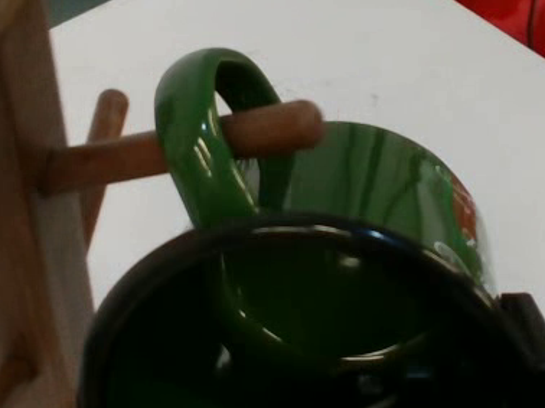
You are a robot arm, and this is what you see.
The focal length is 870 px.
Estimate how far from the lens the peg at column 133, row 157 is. About 18.0 centimeters.
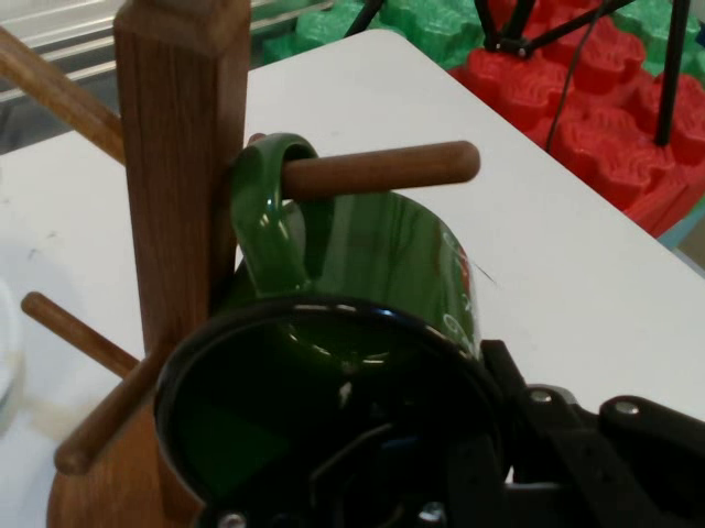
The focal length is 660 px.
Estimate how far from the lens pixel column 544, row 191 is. About 61.2 centimeters.
